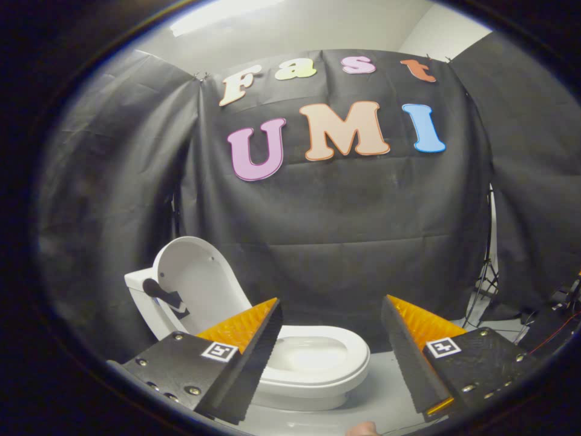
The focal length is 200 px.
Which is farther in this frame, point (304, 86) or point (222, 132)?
point (222, 132)

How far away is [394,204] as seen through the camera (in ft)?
2.344

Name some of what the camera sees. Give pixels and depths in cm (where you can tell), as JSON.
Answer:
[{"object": "red cable", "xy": [560, 329]}, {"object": "light-stand tripod", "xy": [485, 278], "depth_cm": 68.1}, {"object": "white toilet", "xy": [310, 363], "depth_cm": 47.4}, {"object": "tank", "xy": [140, 290]}, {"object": "seat ring", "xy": [358, 355]}]

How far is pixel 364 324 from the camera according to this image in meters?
0.736

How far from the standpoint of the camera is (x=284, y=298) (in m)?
0.842

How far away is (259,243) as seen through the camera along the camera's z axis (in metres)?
0.868

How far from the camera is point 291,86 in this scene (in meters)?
0.818

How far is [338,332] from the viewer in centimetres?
51.1

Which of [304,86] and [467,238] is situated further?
[304,86]

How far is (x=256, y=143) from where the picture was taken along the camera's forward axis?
88.1 cm

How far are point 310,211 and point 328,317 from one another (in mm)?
548

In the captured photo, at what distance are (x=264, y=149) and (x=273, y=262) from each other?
585 millimetres

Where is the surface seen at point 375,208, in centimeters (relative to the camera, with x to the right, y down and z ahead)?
(33.5, -4.5, 73.5)

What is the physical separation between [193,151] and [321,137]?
0.678 m

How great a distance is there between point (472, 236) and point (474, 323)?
720mm

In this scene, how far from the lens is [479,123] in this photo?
1.897 feet

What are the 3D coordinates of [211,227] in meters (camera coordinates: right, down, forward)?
(-0.396, 0.052, 0.933)
